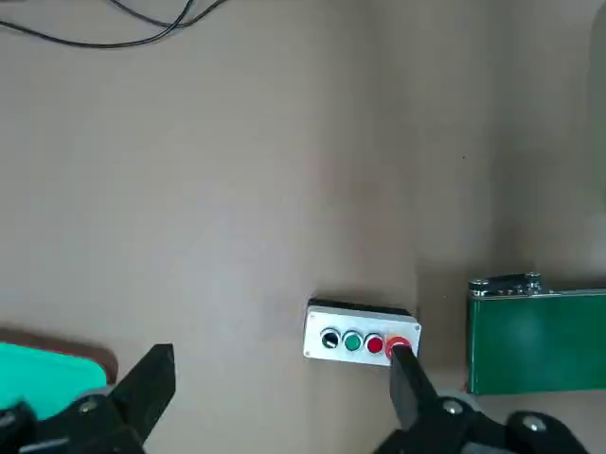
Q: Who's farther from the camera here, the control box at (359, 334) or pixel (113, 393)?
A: the control box at (359, 334)
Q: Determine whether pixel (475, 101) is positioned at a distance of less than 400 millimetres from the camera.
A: no
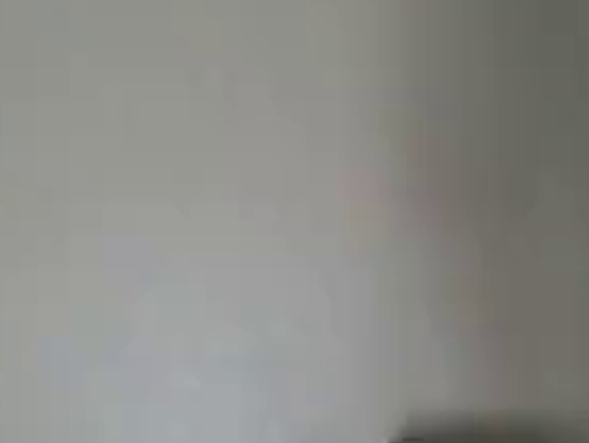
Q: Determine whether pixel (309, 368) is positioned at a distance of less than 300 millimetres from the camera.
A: no
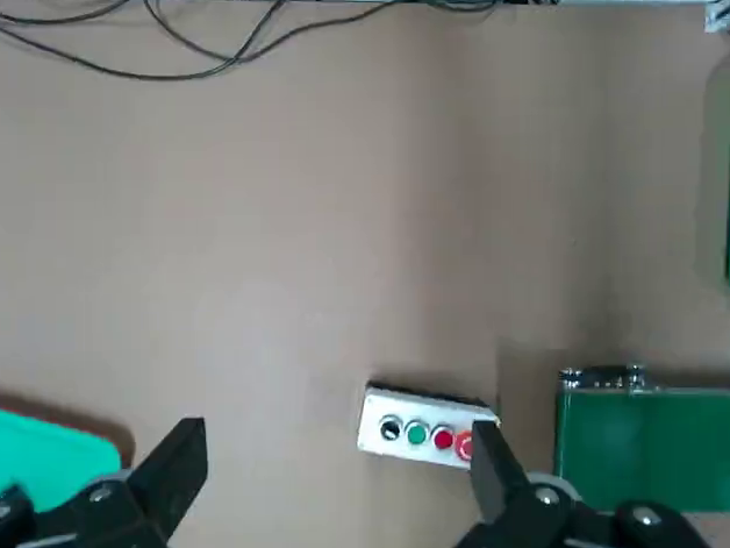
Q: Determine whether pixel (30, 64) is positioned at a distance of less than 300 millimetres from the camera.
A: no
